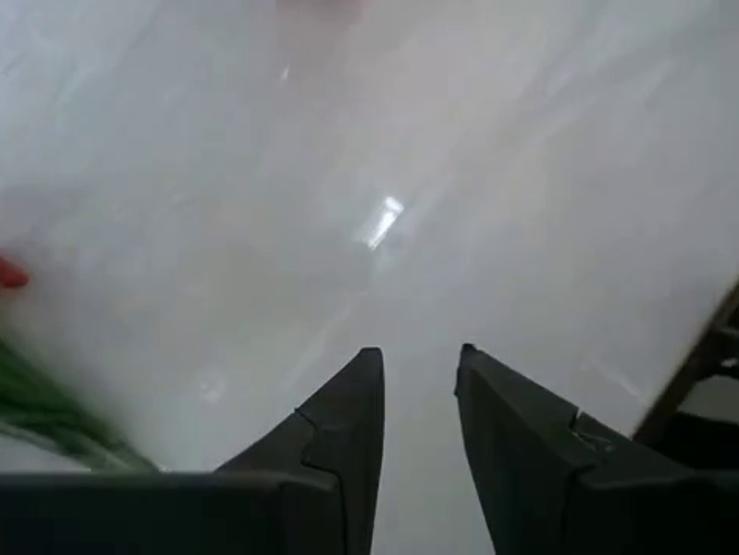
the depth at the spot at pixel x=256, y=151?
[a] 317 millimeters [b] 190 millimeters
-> a
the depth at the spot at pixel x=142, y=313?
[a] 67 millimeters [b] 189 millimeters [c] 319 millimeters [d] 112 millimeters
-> c
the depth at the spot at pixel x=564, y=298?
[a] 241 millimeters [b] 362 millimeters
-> b
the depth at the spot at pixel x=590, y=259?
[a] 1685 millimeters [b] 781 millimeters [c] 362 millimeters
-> c
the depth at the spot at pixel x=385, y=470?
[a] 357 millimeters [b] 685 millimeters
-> a
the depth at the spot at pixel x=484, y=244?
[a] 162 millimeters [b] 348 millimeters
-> b
